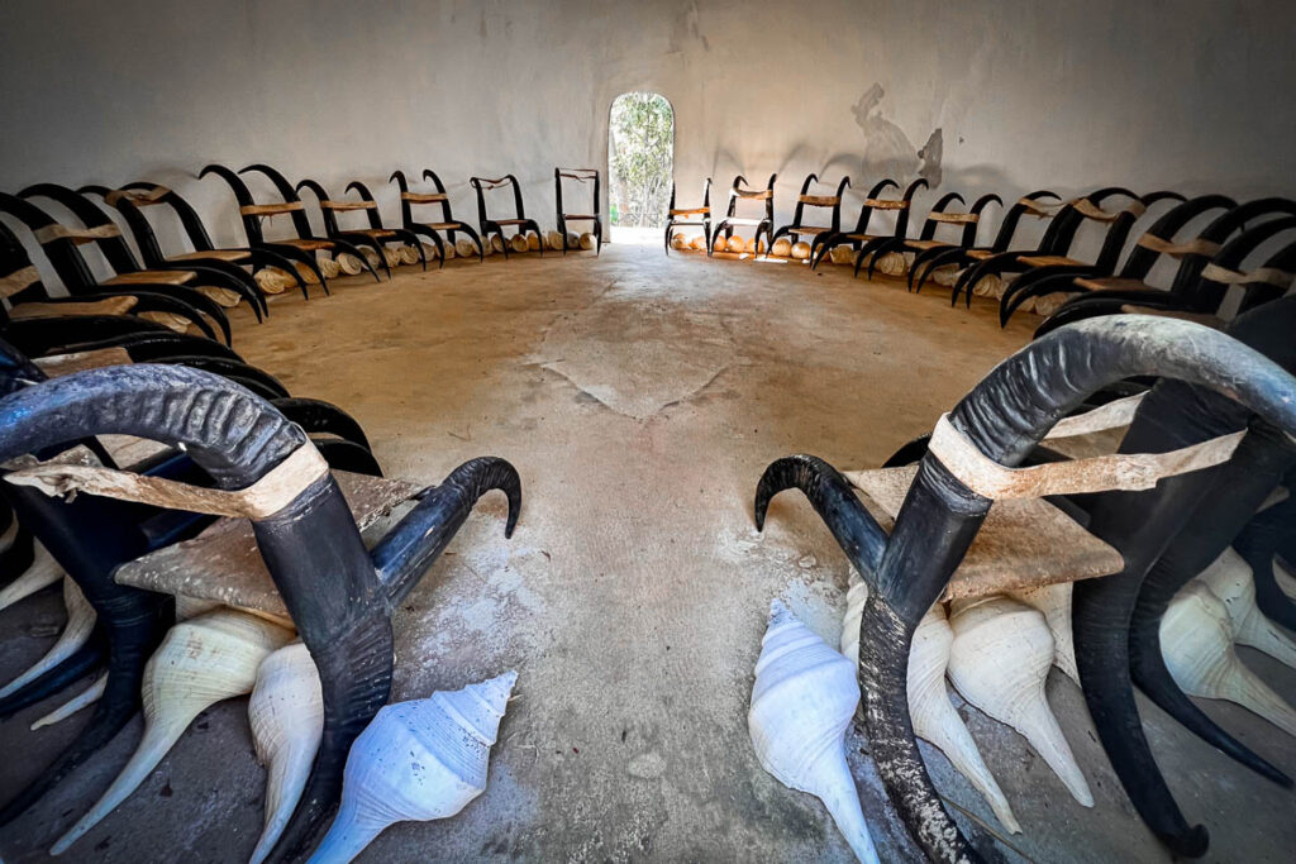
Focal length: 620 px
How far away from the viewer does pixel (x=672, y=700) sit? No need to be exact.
Approx. 111 centimeters.
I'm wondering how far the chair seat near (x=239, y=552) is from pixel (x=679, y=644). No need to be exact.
Approx. 79 centimeters.
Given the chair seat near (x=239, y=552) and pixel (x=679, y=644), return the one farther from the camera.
Pixel (x=679, y=644).
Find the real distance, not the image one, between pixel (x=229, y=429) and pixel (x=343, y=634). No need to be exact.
Approx. 35 centimeters.
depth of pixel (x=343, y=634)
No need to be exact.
Approx. 96 centimeters.
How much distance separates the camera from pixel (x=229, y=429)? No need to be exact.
Approx. 82 centimeters.
